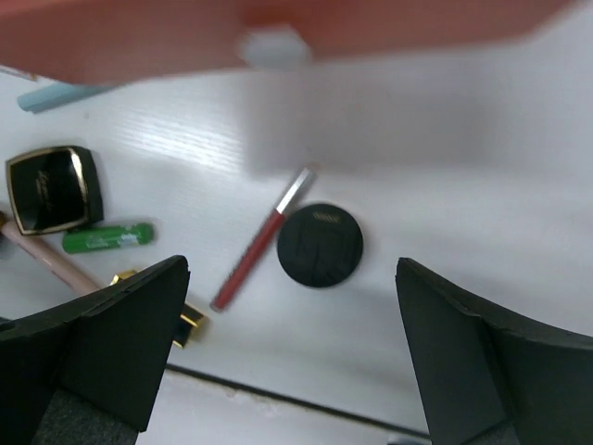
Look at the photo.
Which direction, right or left, would a robot push the round compact at (320, 238) to get it to the black square compact at (54, 192)?
Answer:
left
Would you say the round compact at (320, 238) is narrower than 100 mm? True or false?
Answer:
true
Hey, can you tell me if the black square compact at (54, 192) is wider than 200 mm? True or false?
Answer:
false
